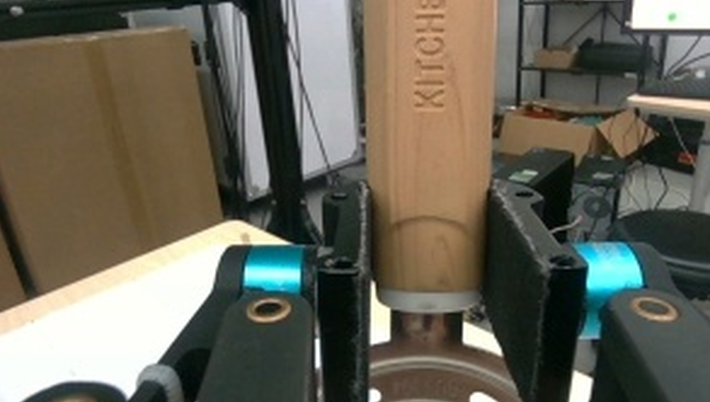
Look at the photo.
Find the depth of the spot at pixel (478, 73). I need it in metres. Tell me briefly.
In camera coordinates, the spot at pixel (478, 73) has a depth of 0.097 metres.
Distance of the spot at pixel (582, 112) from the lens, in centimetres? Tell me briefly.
The camera is separated from the spot at pixel (582, 112) by 271.8 centimetres.
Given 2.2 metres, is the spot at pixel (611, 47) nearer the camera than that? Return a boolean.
false
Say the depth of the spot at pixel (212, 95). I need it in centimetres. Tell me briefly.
From the lens, the spot at pixel (212, 95) is about 221.5 centimetres away.
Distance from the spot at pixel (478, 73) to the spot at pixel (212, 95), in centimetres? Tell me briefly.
The spot at pixel (212, 95) and the spot at pixel (478, 73) are 224.5 centimetres apart.
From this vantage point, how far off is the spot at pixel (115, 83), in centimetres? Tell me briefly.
The estimated depth of the spot at pixel (115, 83) from the camera is 191.0 centimetres.
